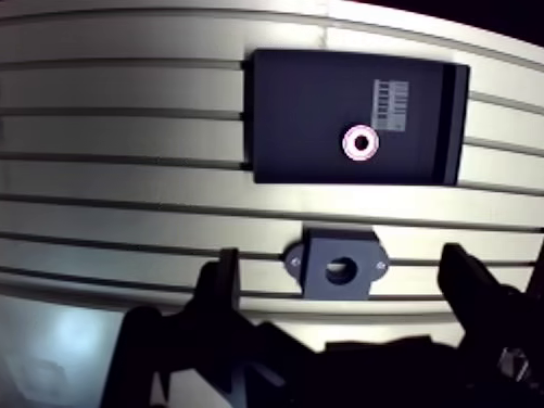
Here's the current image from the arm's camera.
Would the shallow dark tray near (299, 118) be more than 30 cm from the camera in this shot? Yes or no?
Yes

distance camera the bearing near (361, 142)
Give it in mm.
403 mm

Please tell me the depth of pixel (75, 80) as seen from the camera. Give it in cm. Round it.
37 cm

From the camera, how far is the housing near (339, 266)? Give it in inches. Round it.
18 in

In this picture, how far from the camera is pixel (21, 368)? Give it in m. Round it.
0.49 m

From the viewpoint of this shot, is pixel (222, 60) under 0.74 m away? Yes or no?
Yes

